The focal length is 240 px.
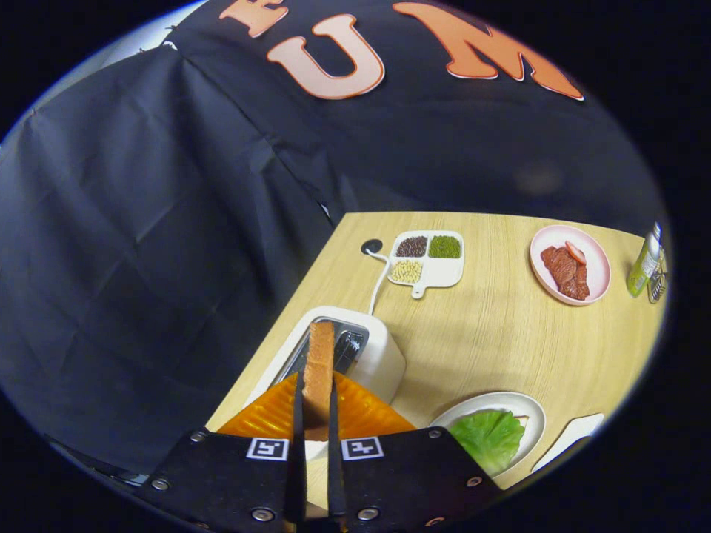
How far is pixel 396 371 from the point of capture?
0.977 ft

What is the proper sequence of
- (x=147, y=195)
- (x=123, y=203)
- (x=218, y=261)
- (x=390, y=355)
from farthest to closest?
(x=218, y=261), (x=147, y=195), (x=123, y=203), (x=390, y=355)

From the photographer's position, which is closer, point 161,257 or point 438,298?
point 438,298

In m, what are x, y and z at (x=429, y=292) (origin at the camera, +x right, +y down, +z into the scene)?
(0.146, 0.057, 0.460)

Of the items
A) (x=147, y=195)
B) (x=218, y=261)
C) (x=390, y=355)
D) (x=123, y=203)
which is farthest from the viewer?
(x=218, y=261)

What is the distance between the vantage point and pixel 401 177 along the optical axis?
752 millimetres

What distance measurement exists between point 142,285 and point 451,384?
0.806m

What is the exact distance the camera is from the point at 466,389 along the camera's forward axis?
304 millimetres

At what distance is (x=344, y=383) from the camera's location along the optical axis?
0.122 meters

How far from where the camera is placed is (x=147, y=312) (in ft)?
1.665

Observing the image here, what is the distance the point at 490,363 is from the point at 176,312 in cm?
82.0

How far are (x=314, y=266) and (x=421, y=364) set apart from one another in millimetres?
414

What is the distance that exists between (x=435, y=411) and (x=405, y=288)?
0.912ft

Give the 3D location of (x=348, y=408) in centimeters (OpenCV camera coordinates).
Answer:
(-0.1, 7.6, 9.6)

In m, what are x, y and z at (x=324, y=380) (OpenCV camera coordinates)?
(-0.015, 0.072, 0.120)

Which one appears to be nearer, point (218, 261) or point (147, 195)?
point (147, 195)

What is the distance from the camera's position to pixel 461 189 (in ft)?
2.128

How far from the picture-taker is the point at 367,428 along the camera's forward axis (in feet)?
0.258

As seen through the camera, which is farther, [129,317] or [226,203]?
[226,203]

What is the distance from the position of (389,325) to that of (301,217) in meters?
0.722

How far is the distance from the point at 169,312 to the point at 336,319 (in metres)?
0.620

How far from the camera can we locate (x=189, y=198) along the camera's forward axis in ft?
2.057

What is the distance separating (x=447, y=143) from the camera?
1.772 feet
